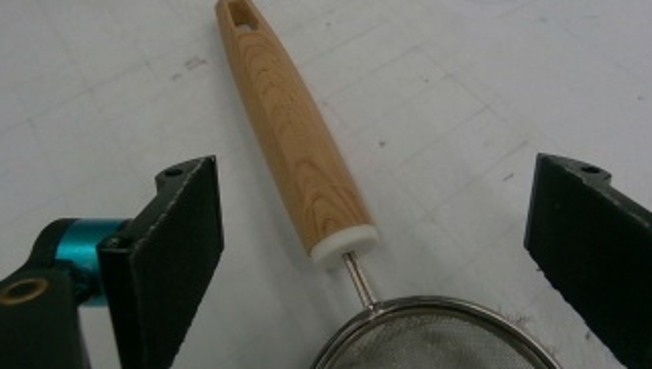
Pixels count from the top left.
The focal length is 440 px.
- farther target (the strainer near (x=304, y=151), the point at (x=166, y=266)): strainer near (x=304, y=151)
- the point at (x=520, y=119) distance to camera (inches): 6
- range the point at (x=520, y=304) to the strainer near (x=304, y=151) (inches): 3
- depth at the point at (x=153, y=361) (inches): 3
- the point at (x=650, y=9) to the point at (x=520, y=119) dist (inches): 4
